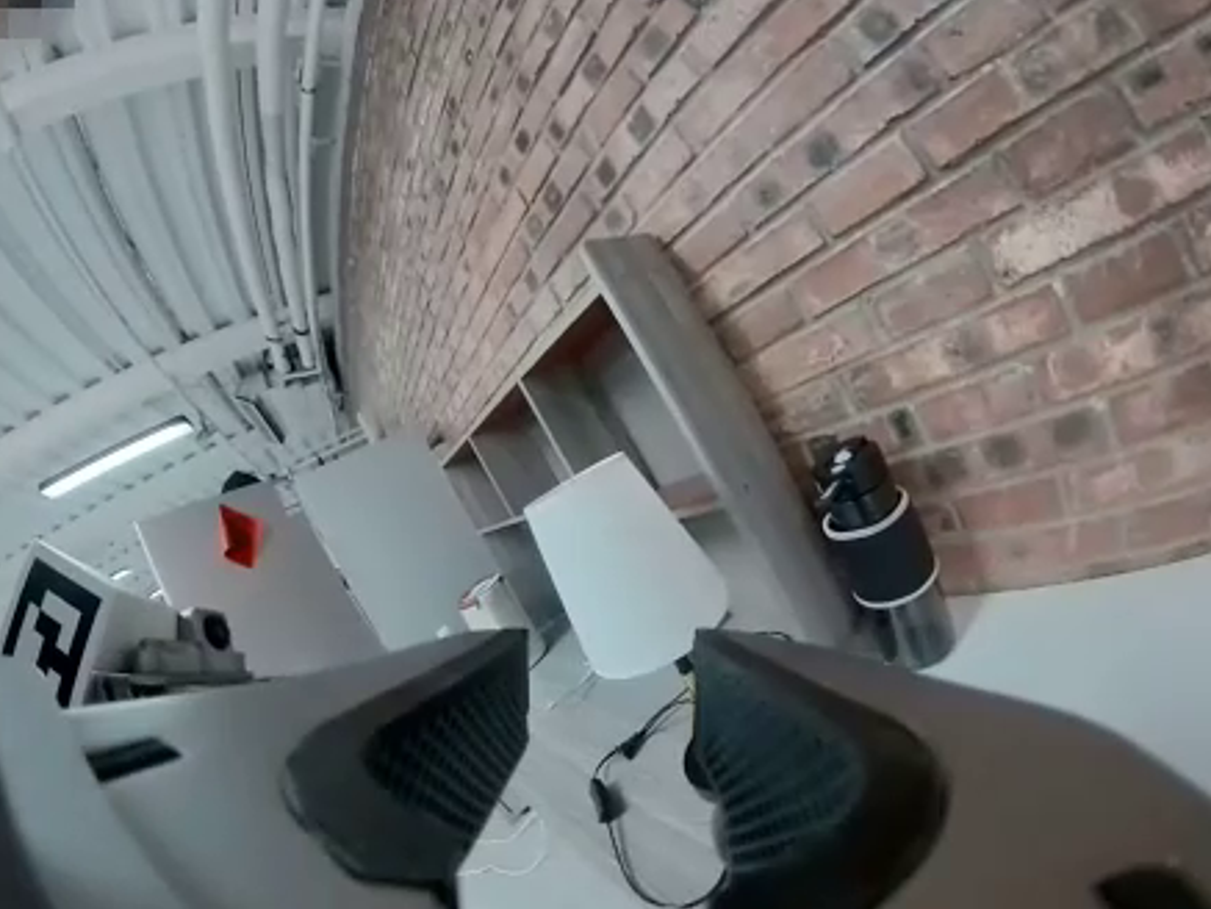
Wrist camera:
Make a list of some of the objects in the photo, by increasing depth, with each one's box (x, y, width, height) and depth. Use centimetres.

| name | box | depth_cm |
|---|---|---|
| white chair | [524, 454, 205, 225] | 34.3 |
| black metal water bottle | [815, 438, 141, 230] | 34.5 |
| gray wooden shelf | [441, 236, 410, 410] | 63.8 |
| white partition panel | [139, 485, 243, 191] | 104.4 |
| white partition panel | [294, 438, 205, 213] | 138.5 |

